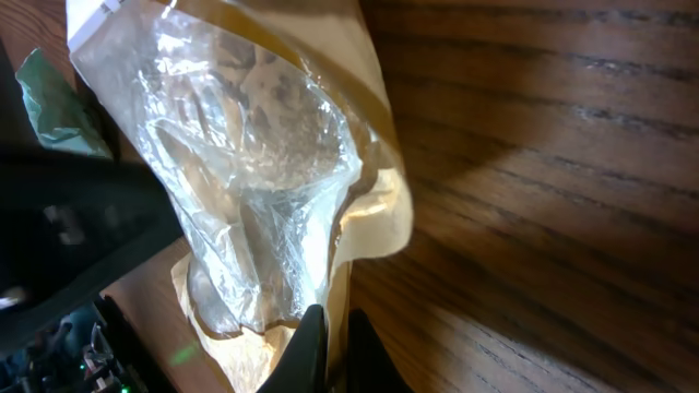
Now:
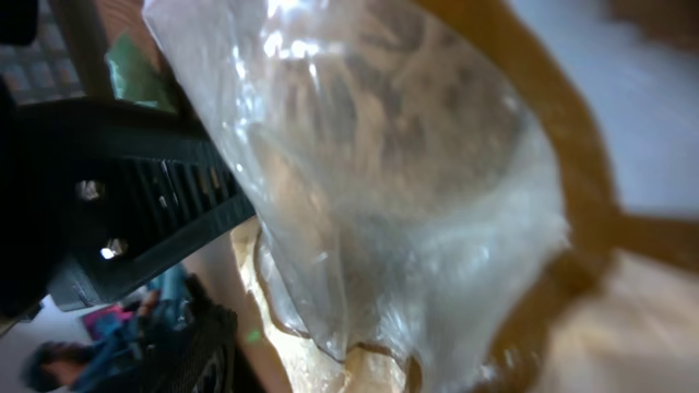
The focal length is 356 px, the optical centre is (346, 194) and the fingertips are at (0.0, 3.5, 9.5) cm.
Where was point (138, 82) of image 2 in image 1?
[54, 104]
